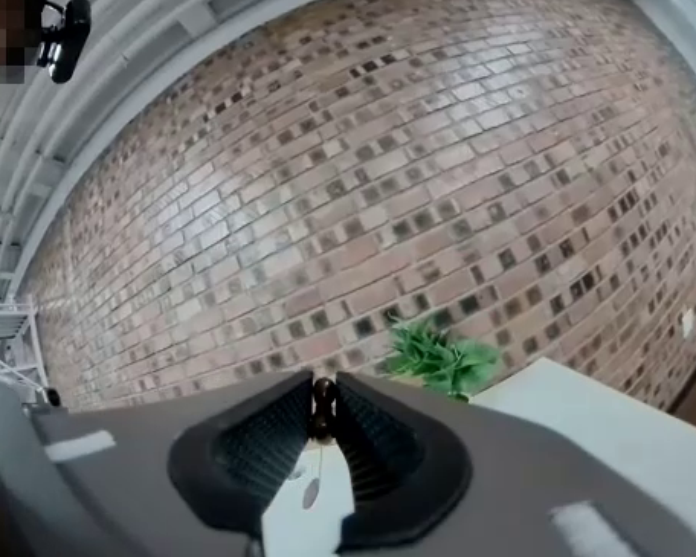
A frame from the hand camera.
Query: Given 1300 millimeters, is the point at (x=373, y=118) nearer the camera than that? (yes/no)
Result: yes
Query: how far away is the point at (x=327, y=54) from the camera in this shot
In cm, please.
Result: 60.4 centimeters
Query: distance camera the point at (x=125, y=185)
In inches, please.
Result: 27.8 inches
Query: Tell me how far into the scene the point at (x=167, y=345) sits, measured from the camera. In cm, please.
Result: 65.4 centimeters
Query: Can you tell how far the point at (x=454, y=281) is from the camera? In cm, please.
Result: 55.4 centimeters
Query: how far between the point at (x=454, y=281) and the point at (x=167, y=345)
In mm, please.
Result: 922 millimeters
